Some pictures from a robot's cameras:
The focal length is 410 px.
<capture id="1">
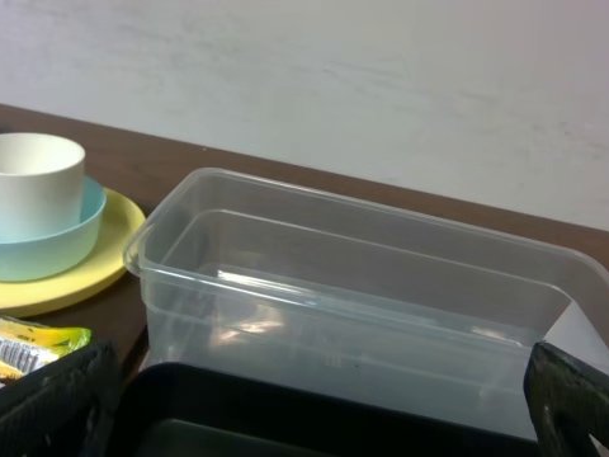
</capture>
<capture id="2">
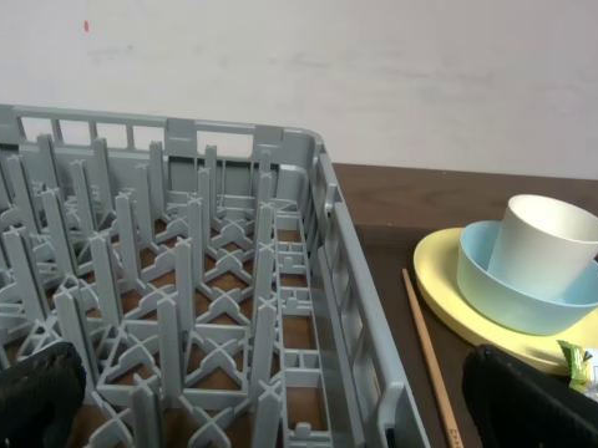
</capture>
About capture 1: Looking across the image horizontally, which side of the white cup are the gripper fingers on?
right
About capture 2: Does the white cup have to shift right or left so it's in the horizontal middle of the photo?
left
